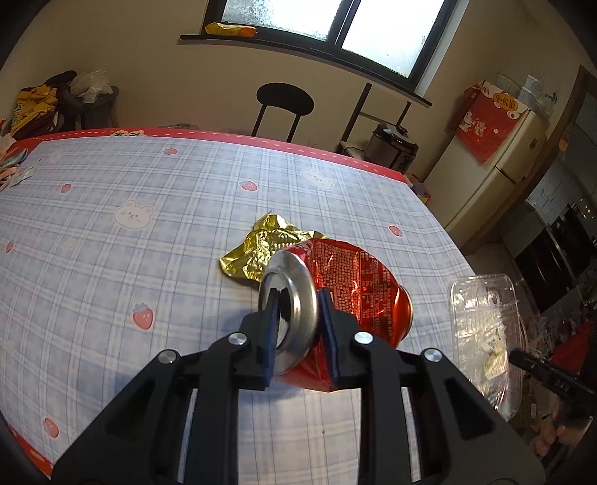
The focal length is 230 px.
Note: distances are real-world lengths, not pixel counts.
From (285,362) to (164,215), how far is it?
266 millimetres

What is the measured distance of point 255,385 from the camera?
6.2cm

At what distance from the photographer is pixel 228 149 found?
41.8 cm

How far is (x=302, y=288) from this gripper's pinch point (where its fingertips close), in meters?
0.025

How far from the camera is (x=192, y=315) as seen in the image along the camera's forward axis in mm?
210

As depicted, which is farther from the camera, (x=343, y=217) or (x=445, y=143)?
(x=445, y=143)

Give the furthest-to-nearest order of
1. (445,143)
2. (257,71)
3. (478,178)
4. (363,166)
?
(445,143), (478,178), (257,71), (363,166)

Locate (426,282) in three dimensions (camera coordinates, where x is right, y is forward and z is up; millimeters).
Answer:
(212, 338, -72)

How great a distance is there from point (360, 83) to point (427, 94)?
53.7 cm

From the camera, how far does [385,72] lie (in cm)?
113.9

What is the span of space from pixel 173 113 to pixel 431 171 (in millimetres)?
1846

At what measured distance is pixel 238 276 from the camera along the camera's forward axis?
0.804 feet

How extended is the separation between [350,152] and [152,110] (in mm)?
1164

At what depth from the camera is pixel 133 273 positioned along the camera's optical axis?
21.3cm

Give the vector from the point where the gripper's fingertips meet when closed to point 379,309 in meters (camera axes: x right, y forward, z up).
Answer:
(0.052, 0.007, -0.011)

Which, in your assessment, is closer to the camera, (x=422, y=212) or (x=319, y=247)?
(x=319, y=247)

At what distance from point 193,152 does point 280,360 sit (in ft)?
1.331

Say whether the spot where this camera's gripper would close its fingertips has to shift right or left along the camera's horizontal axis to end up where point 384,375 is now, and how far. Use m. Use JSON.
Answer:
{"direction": "right", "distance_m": 0.026}

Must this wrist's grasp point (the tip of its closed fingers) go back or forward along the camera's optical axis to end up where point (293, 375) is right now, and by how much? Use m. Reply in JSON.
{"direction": "back", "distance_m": 0.024}

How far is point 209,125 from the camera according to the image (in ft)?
3.578

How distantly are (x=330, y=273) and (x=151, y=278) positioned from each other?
0.202 meters

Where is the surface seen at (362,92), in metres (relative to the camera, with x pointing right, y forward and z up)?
(0.379, 1.130, 0.871)

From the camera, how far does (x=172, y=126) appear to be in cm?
100.6

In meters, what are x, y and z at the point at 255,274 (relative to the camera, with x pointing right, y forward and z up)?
(-0.047, 0.247, -0.038)

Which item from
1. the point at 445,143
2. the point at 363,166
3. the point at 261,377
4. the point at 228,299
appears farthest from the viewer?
the point at 445,143

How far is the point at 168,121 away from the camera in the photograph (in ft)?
3.232

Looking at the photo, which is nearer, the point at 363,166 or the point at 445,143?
the point at 363,166
